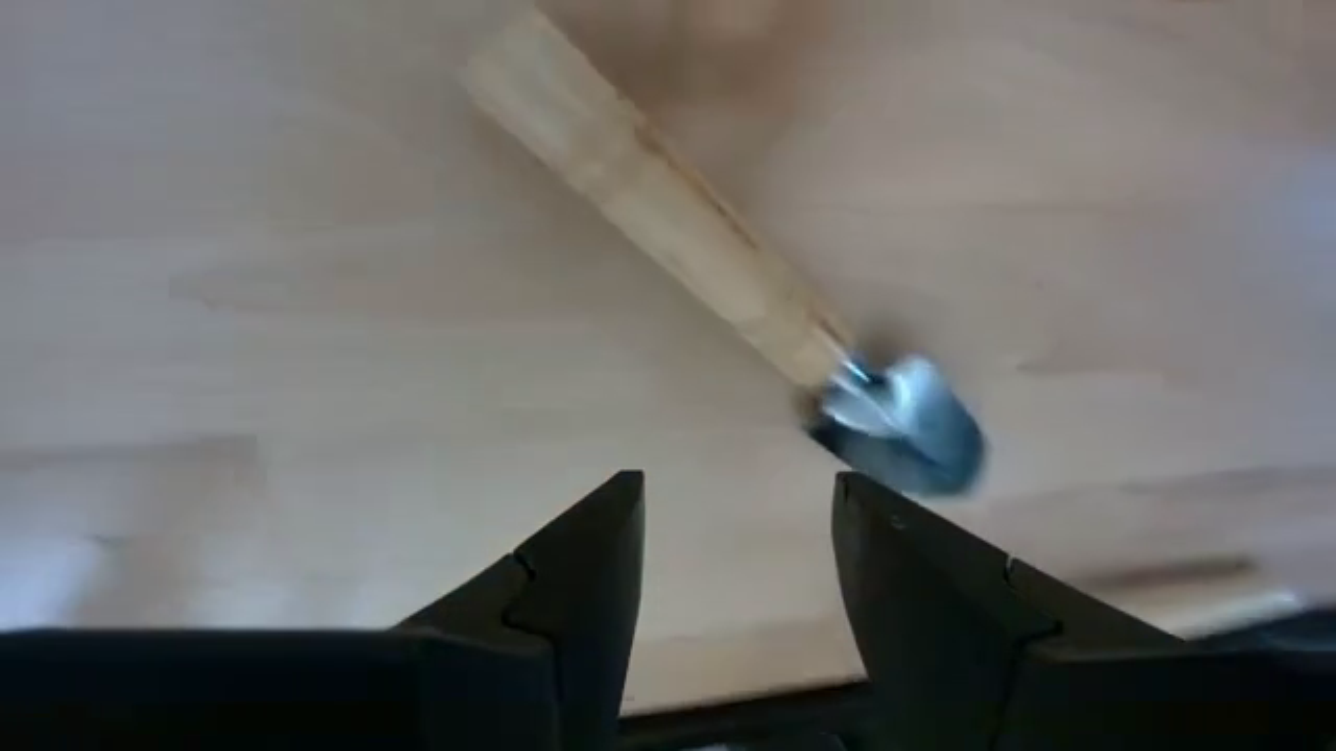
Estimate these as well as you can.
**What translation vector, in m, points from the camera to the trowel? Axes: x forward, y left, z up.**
(0.167, -0.053, -0.009)

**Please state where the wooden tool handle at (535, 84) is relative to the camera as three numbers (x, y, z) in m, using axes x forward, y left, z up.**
(0.120, 0.025, 0.053)

